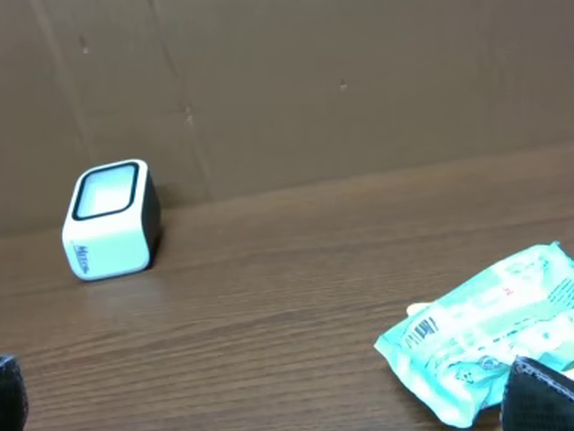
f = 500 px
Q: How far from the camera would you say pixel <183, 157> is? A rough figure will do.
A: 64 cm
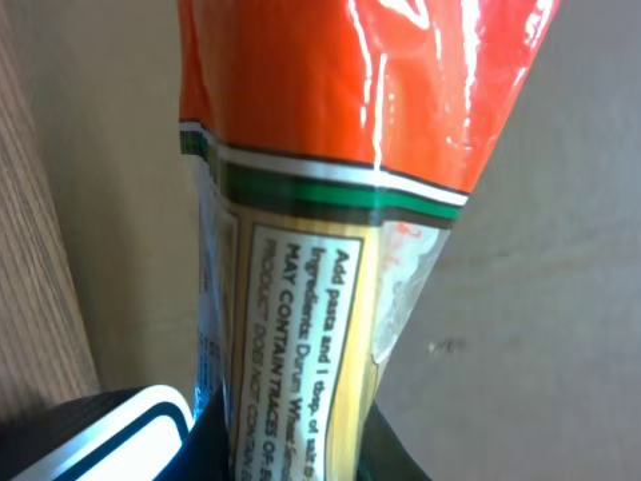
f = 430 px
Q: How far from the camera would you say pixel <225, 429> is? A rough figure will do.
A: 6 cm
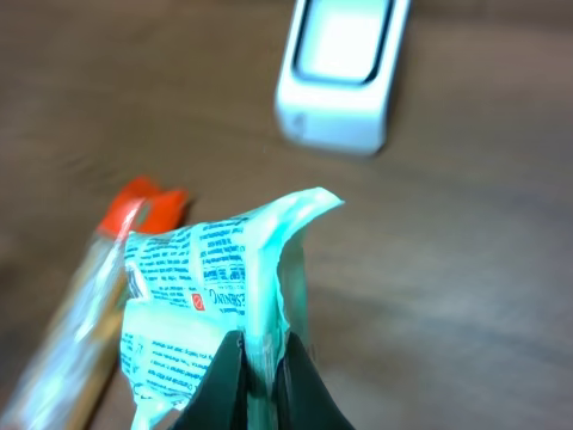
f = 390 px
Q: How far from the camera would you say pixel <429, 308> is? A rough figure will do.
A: 29 cm
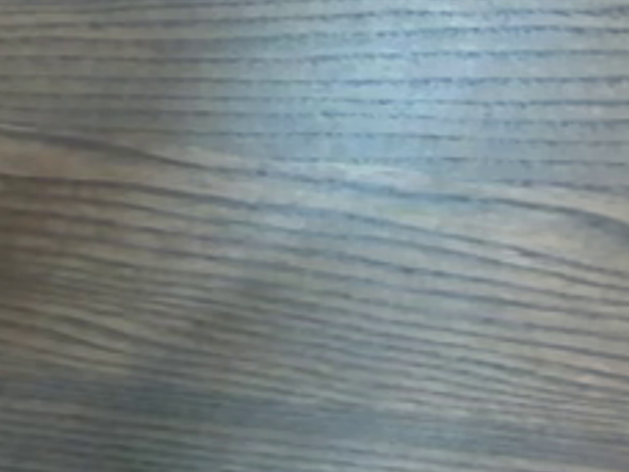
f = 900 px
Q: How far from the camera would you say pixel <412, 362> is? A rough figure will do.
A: 28 cm
